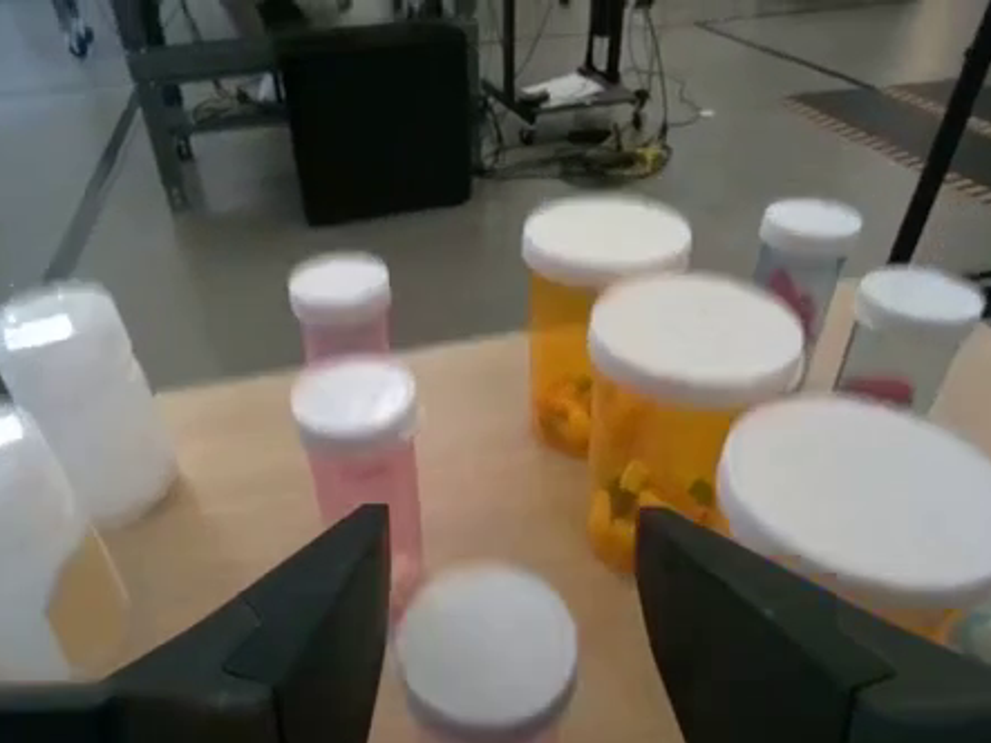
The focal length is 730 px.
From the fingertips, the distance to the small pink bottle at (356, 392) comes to 5.9cm.
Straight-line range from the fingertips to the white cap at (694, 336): 7.1cm.
